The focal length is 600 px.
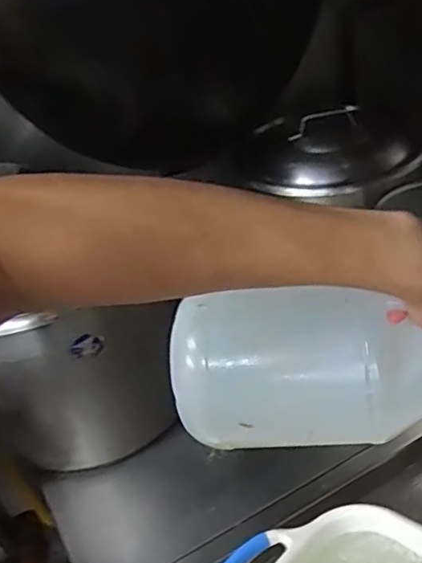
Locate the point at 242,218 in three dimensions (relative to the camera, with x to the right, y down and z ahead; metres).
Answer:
(0.020, -0.033, 0.347)

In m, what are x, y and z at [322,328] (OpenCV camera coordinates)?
(0.091, 0.039, 0.476)

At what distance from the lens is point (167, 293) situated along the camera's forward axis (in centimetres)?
37.8

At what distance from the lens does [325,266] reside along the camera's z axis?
37.1 centimetres

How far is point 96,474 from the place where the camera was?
3.317 feet

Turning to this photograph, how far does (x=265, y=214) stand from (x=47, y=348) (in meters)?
0.589

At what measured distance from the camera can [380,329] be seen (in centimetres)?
46.2

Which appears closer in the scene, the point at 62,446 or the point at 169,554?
the point at 169,554

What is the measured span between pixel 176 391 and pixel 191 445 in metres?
0.501

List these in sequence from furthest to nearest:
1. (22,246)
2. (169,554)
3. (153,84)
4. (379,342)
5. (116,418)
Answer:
1. (153,84)
2. (116,418)
3. (169,554)
4. (379,342)
5. (22,246)

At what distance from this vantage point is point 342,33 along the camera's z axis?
3.969ft

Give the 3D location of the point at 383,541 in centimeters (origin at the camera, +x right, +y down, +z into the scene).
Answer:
(20.3, 31.0, 65.5)

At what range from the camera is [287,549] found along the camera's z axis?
663mm

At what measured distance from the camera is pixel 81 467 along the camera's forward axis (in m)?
1.009

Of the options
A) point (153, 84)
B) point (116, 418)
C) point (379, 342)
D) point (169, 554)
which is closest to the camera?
point (379, 342)

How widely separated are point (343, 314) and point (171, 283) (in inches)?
6.52

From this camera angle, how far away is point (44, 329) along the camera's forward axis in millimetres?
844

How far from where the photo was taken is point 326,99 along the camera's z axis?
1285mm

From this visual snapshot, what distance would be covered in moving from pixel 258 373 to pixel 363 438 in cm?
10.5

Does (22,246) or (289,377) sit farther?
(289,377)

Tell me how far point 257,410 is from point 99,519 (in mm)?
573

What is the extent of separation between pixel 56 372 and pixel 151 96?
0.532m

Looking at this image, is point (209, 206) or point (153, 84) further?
point (153, 84)
